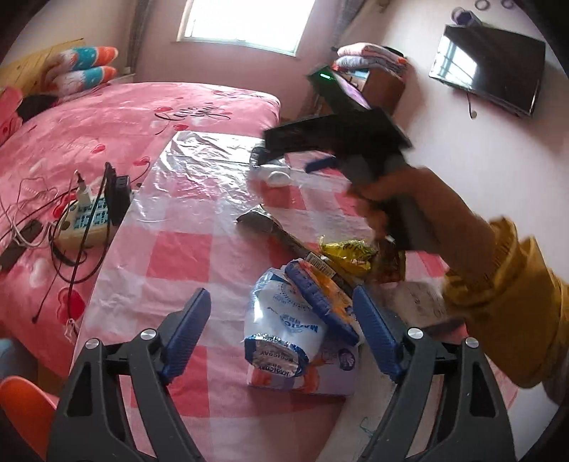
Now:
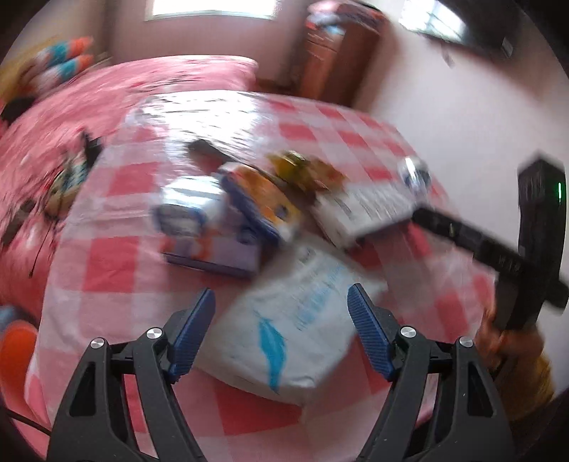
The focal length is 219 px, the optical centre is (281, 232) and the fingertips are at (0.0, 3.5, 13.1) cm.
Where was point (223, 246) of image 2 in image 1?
[325, 376]
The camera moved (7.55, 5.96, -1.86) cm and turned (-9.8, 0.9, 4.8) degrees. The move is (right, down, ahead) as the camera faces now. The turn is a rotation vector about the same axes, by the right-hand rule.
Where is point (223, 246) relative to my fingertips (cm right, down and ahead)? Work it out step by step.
Same point in image 1: (325, 376)
Lens distortion: too large to triangulate
Depth ≈ 15.0 cm
Right of the camera = (x − centre x) × depth ÷ focal length = (223 − 281) × 15.0 ÷ 219 = -4.0 cm
Down from the camera = (y − centre y) × depth ÷ focal length = (246 − 232) × 15.0 ÷ 219 = 1.0 cm
Offset = (right, down, depth) − fingertips = (-4.0, 1.0, 15.0) − (0.0, 3.5, 13.1) = (-4.0, -2.5, 1.9) cm
Between the fingers? no
